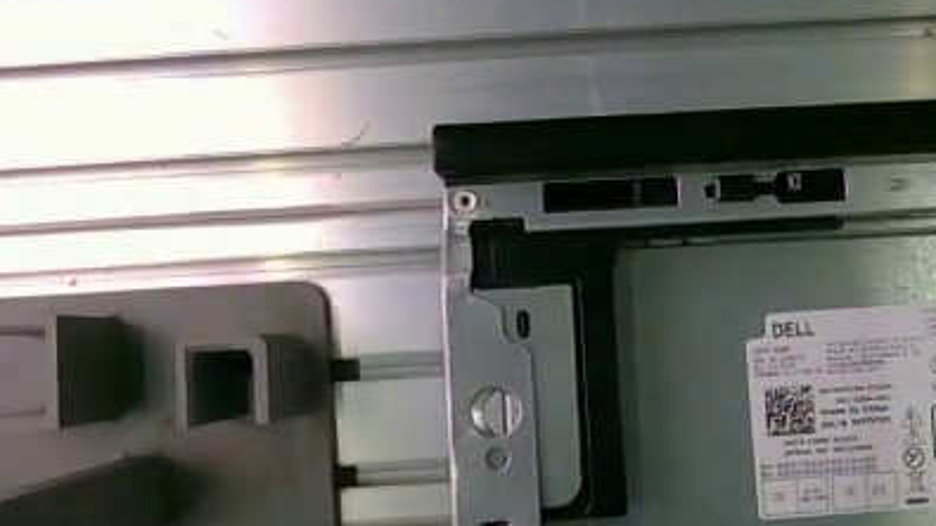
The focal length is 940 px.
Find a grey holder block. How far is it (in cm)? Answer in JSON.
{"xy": [91, 385], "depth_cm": 32.6}
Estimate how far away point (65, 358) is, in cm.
31.1
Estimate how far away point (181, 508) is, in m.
0.345
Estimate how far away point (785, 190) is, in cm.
18.8
